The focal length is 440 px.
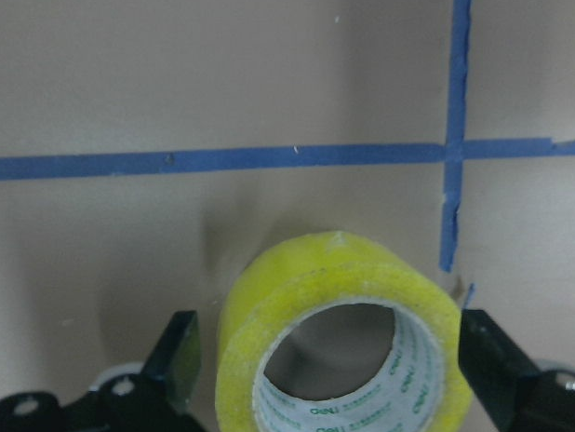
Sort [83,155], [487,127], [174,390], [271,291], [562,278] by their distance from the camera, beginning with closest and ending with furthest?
[174,390], [271,291], [83,155], [487,127], [562,278]

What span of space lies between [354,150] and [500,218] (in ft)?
0.286

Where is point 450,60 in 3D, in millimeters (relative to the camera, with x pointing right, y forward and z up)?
(77, 202, 73)

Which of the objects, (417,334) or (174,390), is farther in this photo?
(417,334)

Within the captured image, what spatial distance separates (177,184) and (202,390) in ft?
0.348

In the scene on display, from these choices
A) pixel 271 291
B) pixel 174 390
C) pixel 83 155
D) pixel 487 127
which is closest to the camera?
pixel 174 390

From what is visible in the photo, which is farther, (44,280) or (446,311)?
(44,280)

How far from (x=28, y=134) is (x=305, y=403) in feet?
0.602

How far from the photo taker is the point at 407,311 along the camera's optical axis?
0.571 ft

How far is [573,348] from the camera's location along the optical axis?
248mm

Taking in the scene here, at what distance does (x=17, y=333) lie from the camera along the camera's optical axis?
20.3 centimetres

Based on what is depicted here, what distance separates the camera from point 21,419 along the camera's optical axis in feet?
0.296

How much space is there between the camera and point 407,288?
0.564 ft

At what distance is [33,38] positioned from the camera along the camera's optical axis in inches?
7.00

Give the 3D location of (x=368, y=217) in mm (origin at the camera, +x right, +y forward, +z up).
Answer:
(40, 214, -1)

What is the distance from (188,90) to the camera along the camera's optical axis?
0.190 m

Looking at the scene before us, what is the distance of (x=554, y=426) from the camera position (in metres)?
0.080

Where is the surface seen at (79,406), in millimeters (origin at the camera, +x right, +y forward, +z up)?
(-49, 102, -44)

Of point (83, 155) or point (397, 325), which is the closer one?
point (83, 155)

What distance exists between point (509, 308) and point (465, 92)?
12.0 centimetres

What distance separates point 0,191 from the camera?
0.189 m

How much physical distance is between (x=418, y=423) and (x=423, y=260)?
0.252 feet

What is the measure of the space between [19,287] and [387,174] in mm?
178
